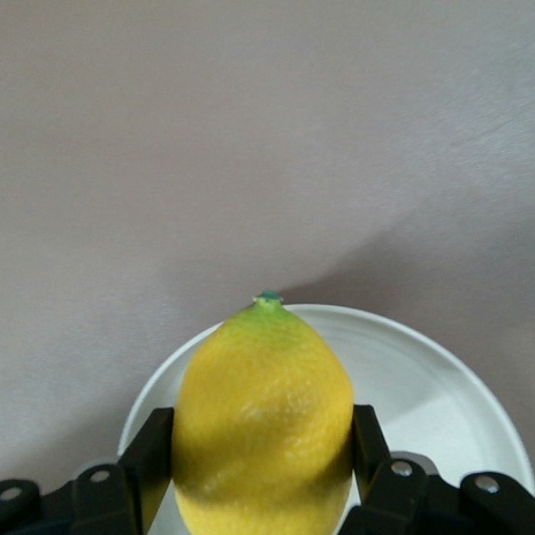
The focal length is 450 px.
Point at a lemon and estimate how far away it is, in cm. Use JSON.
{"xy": [265, 403], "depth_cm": 12.3}
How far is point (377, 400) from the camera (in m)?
0.219
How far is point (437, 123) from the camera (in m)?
0.208
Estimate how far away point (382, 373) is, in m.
0.215
